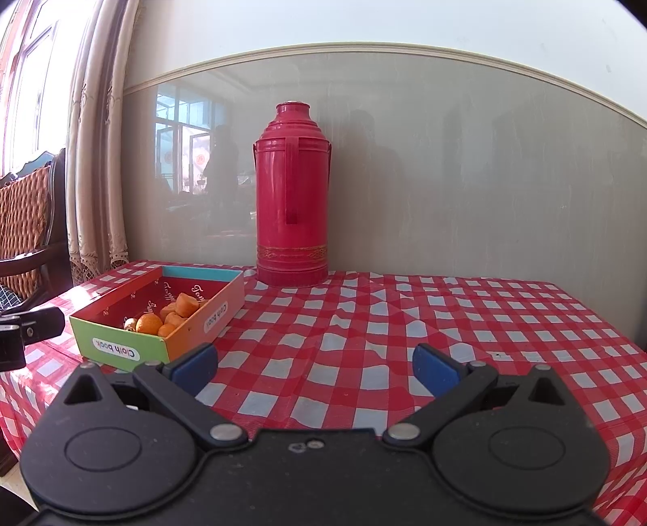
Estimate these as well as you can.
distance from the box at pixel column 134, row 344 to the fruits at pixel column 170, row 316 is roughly 0.106 m
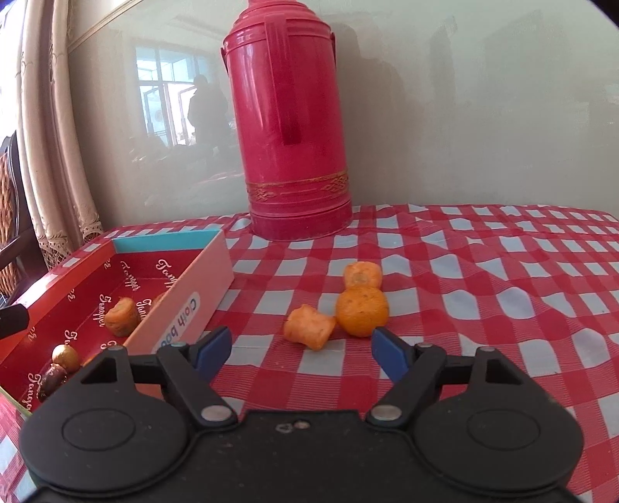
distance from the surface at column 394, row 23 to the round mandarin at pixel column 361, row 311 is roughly 0.452 m
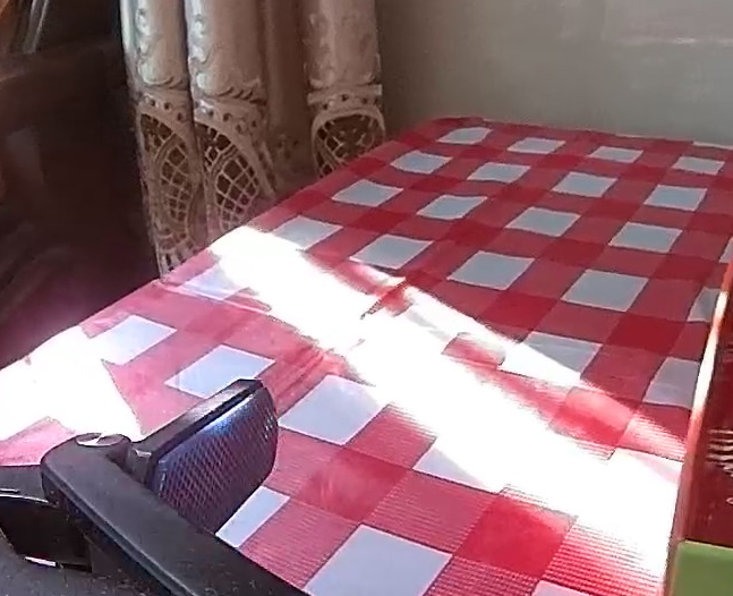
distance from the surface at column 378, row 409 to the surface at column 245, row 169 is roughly 0.368 m
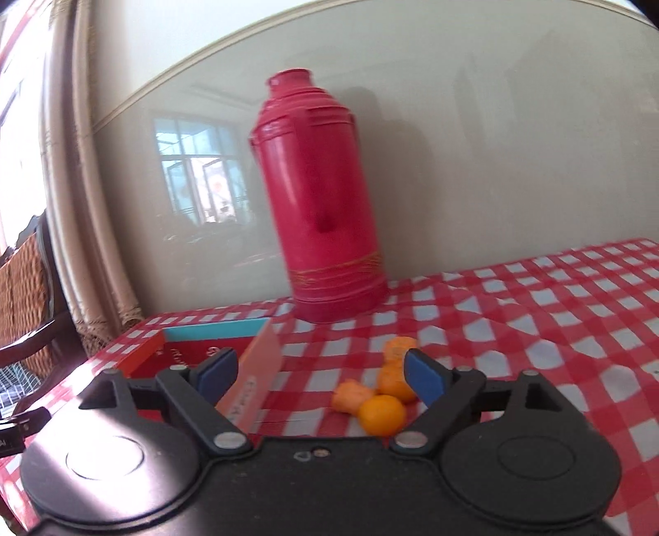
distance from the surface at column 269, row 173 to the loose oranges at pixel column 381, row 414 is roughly 0.326 m
